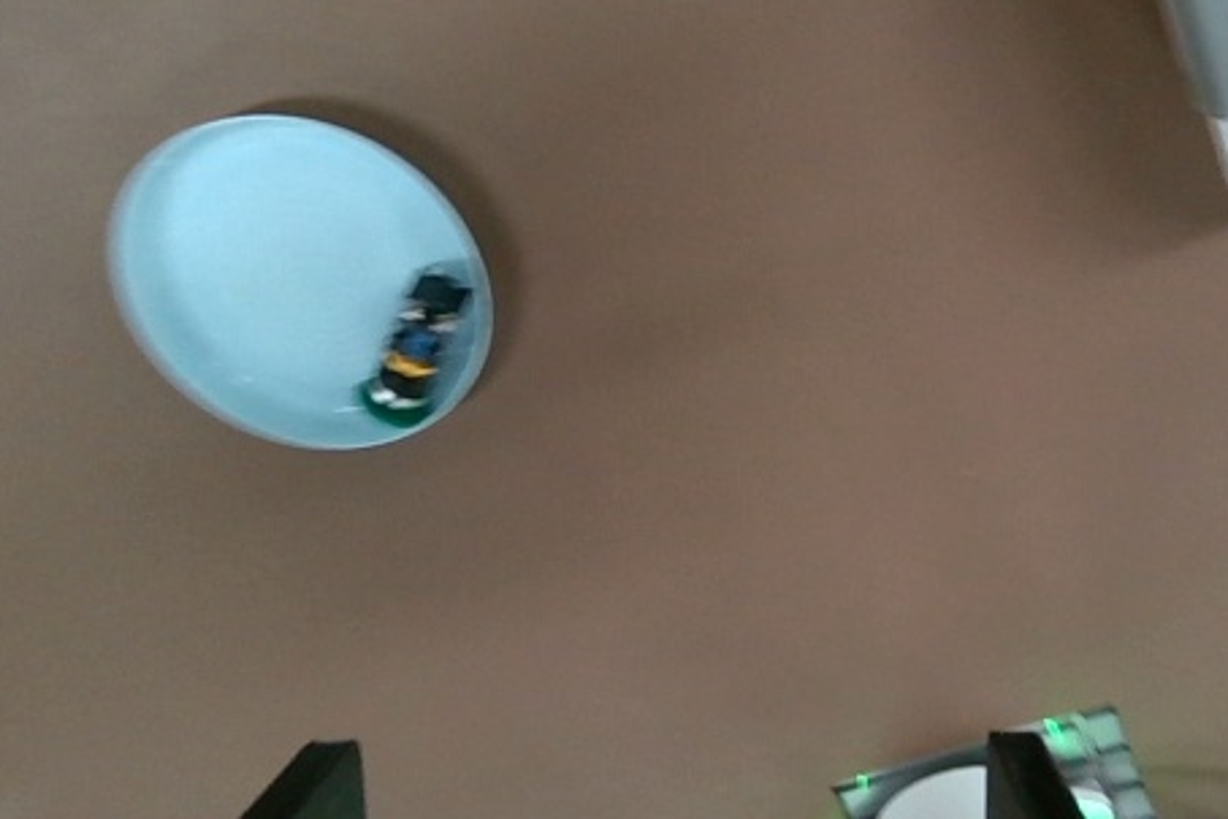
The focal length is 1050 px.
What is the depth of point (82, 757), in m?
0.724
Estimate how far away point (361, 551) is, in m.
0.629
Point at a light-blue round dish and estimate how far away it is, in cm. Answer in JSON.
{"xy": [272, 237], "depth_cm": 52.9}
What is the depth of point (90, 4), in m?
0.478
